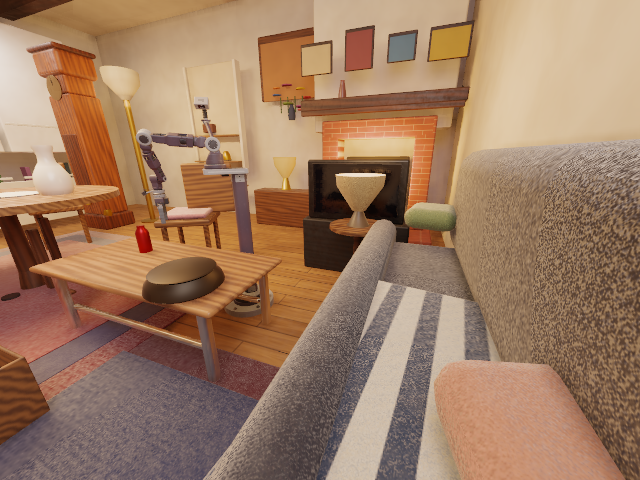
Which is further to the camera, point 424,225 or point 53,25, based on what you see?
point 53,25

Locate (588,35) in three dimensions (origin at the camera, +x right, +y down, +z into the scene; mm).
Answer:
(771, -587, 721)

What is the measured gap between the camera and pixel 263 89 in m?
3.878

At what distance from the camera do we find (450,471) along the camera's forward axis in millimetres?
408

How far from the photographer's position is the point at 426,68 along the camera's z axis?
9.269 feet

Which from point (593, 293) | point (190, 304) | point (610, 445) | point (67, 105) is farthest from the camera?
point (67, 105)

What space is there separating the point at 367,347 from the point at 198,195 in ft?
7.739

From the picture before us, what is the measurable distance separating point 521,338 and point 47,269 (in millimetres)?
2142

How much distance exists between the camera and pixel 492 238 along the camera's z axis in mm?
776

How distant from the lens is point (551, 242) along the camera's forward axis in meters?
0.453

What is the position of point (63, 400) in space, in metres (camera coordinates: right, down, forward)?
(-1.145, 0.717, 1.121)

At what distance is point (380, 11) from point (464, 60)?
1165 millimetres

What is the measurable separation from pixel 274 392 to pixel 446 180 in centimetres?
370.7

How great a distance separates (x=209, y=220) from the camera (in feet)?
7.484

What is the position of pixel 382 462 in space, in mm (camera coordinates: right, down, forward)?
(105, 372, 420)

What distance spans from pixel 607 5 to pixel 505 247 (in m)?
0.684

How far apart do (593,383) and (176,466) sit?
1188 mm

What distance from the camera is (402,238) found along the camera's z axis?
6.799 feet

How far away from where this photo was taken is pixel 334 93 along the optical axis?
10.617 ft

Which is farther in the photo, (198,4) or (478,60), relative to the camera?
(198,4)

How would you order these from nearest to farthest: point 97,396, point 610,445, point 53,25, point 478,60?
point 610,445 → point 97,396 → point 478,60 → point 53,25

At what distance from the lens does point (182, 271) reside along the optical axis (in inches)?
45.90

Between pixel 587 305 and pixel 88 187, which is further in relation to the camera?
pixel 88 187
